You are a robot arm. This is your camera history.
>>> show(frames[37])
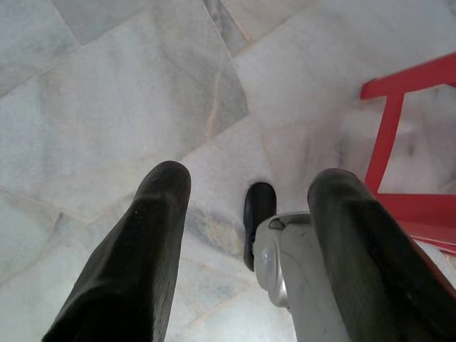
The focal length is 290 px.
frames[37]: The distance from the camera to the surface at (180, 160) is 64 cm.
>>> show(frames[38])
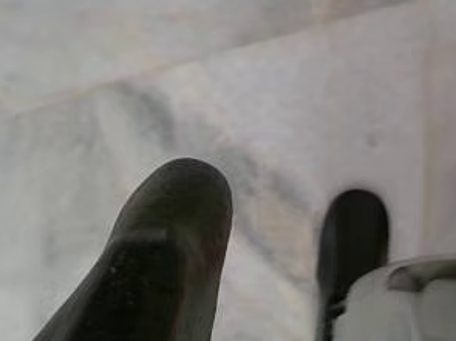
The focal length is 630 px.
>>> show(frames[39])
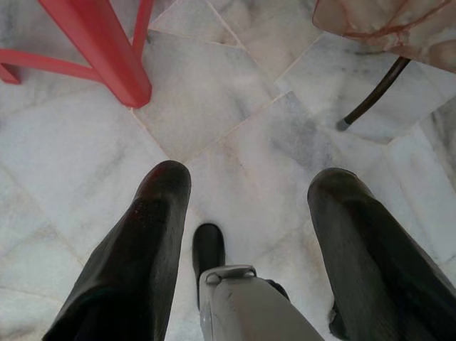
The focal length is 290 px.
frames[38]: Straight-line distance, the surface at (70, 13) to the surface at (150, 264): 66 cm.
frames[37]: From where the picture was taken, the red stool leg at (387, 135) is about 54 cm away.
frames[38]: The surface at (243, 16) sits 66 cm from the camera.
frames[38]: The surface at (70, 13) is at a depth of 68 cm.
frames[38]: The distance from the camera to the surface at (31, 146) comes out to 69 cm.
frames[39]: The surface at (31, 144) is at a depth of 64 cm.
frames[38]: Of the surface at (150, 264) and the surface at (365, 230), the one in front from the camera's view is the surface at (150, 264).
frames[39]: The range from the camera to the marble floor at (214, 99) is 68 cm.
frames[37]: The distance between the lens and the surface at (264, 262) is 30 cm.
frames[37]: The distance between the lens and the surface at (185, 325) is 64 cm.
